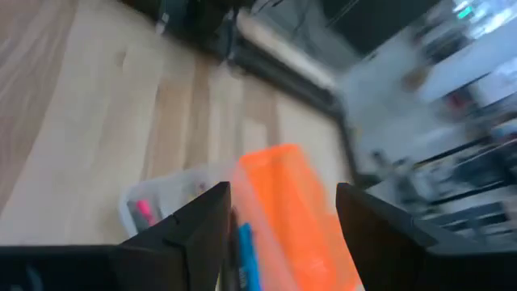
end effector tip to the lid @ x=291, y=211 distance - 28 cm.
